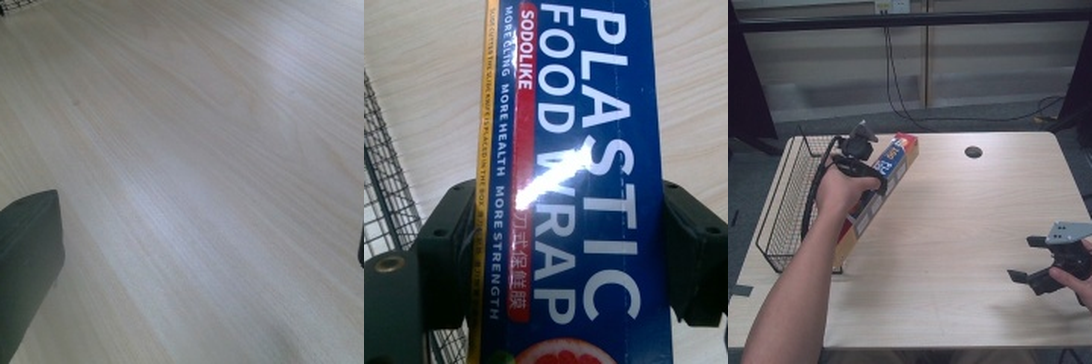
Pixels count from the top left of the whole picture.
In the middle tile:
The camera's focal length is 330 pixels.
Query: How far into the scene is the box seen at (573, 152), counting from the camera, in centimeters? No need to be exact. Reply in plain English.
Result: The estimated depth of the box seen at (573, 152) from the camera is 9 cm.
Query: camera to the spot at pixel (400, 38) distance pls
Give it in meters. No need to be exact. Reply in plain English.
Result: The camera sees the spot at pixel (400, 38) at a depth of 0.25 m.
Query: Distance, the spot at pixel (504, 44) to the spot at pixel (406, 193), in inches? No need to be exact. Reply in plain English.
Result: The direct distance between the spot at pixel (504, 44) and the spot at pixel (406, 193) works out to 7 in.
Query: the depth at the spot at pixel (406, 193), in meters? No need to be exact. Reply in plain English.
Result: The range from the camera to the spot at pixel (406, 193) is 0.24 m.
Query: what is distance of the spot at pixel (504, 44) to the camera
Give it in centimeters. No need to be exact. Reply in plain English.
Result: Relative to the camera, the spot at pixel (504, 44) sits at a depth of 9 cm.
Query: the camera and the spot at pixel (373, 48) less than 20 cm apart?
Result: no
